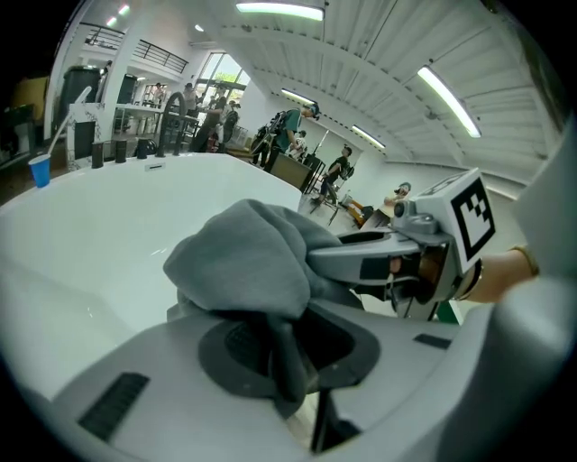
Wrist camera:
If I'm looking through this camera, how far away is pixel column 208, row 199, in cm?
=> I'd estimate 90.4 centimetres.
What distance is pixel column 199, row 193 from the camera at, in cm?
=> Pixel column 199, row 193 sits about 79.1 centimetres away.
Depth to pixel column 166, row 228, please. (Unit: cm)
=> It's roughly 60.0 centimetres from the lens.
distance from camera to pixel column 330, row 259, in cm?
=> 11.0 centimetres.
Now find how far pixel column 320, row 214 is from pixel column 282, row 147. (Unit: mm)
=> Straight line: 1603 millimetres.
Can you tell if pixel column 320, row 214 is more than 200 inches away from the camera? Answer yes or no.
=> no
